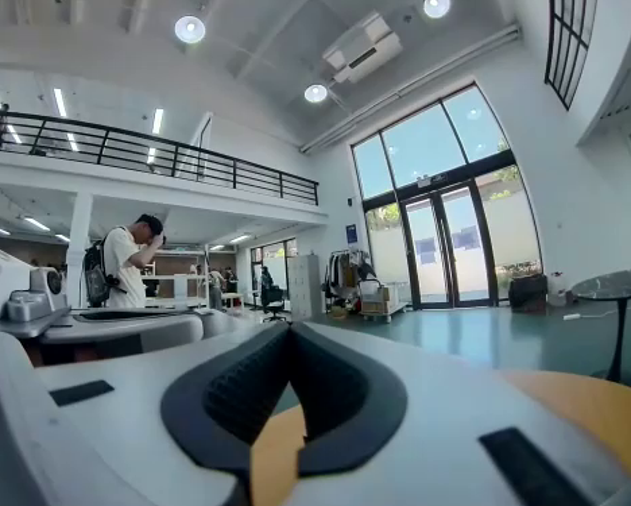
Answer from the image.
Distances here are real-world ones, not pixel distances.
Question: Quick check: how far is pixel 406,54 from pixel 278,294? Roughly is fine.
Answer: 20 feet

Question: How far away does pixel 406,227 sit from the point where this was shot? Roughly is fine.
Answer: 13 feet

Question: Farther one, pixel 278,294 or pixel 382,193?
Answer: pixel 278,294

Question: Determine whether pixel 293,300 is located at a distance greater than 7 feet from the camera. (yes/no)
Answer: yes

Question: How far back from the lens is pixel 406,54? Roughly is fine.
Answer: 9 feet

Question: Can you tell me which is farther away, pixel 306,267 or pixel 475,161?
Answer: pixel 306,267

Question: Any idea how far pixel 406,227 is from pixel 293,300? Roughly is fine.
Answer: 10 feet

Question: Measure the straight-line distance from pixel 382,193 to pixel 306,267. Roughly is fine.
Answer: 8 feet

